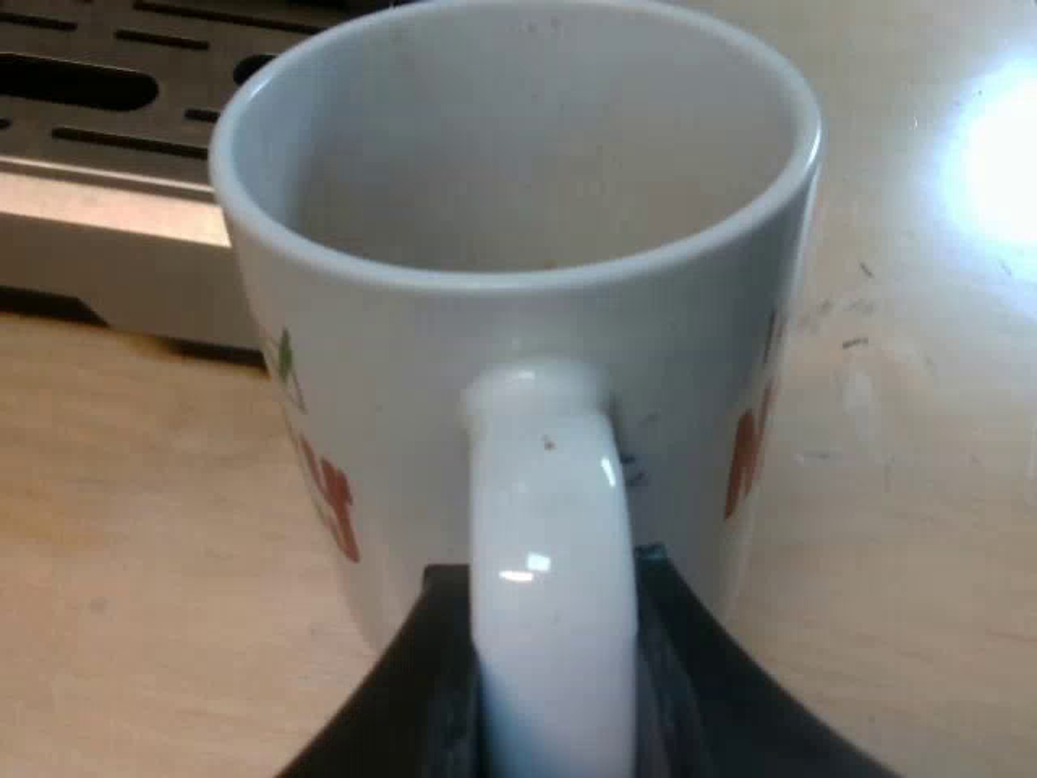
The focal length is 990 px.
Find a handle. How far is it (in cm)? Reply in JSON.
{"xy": [543, 551], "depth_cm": 9.5}
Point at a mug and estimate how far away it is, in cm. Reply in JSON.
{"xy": [519, 243], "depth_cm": 18.9}
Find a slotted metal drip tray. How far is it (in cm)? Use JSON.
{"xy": [98, 98], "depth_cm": 30.3}
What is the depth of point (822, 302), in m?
0.357
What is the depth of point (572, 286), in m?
0.112
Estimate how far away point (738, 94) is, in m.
0.155
